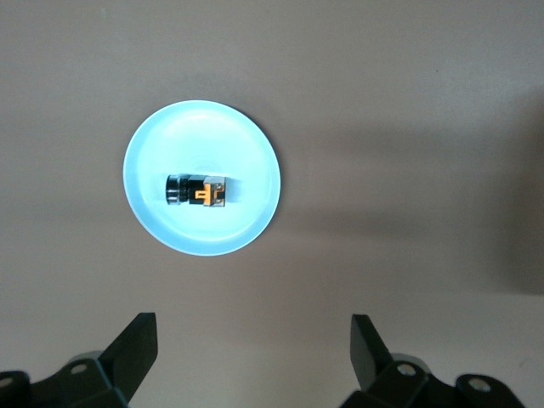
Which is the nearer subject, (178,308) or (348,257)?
(348,257)

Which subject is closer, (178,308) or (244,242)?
(244,242)

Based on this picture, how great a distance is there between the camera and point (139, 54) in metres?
0.364

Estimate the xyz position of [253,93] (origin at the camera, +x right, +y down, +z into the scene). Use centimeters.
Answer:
(-2.4, -13.0, 37.2)

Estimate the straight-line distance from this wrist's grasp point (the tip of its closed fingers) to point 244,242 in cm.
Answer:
24.4

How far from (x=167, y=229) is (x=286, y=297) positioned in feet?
0.592

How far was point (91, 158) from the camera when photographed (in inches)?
15.75

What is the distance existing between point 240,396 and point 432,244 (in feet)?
1.171

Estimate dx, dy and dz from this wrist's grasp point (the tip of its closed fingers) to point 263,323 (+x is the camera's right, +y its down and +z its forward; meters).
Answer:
(-0.005, 0.099, 0.293)

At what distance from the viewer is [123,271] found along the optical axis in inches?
17.42

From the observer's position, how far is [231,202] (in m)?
0.404

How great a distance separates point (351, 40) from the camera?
1.157ft

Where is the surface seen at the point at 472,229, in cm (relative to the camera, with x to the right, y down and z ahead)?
(24.6, 2.8, 40.8)

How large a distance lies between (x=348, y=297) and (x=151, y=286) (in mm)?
266

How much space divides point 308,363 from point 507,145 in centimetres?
38.2

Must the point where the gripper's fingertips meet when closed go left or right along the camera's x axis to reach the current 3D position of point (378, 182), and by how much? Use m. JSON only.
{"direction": "right", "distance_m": 0.135}

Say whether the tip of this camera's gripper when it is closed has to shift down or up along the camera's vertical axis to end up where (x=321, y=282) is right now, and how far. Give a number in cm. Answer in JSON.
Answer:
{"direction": "down", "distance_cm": 3.7}

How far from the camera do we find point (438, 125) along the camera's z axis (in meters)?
0.374

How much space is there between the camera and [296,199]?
1.330 feet

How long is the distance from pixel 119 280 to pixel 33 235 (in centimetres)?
12.5

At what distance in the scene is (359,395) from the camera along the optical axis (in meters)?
0.086

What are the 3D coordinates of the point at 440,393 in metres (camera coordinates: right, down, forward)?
(0.051, 0.057, 0.100)

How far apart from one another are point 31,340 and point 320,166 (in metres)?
0.487

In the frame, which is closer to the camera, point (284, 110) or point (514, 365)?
point (284, 110)

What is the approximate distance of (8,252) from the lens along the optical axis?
1.444 ft
